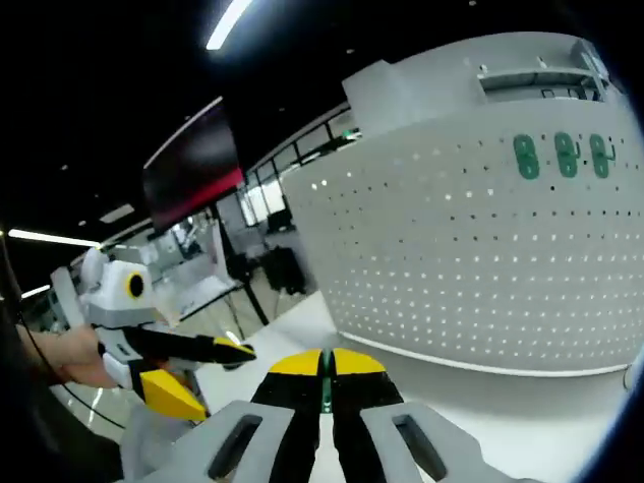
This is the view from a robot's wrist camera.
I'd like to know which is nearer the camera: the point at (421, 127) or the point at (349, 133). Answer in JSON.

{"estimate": "point at (421, 127)"}

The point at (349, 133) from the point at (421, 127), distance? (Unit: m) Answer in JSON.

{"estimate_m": 3.90}

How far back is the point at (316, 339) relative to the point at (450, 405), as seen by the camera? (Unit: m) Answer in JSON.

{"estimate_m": 0.28}

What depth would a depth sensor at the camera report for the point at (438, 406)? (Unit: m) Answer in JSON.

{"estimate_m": 0.21}

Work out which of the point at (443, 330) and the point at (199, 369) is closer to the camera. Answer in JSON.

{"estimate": "point at (443, 330)"}

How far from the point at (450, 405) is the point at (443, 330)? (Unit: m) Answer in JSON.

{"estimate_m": 0.12}

